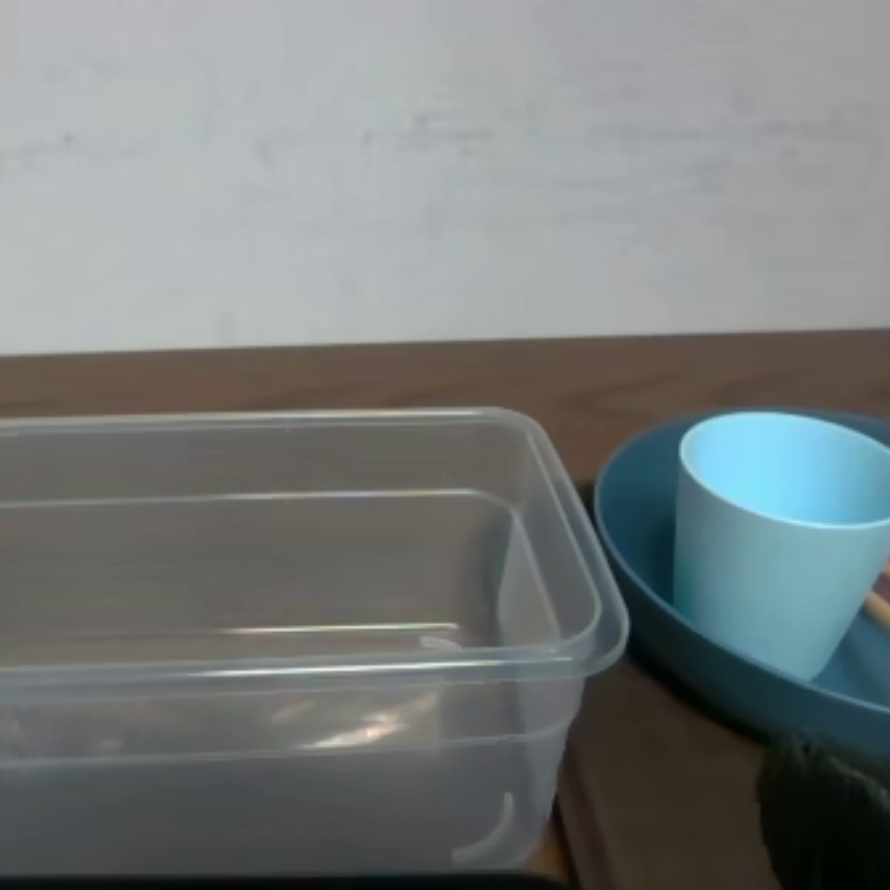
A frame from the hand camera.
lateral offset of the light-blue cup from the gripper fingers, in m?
right by 0.165m
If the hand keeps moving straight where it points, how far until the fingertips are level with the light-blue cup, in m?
roughly 0.218m
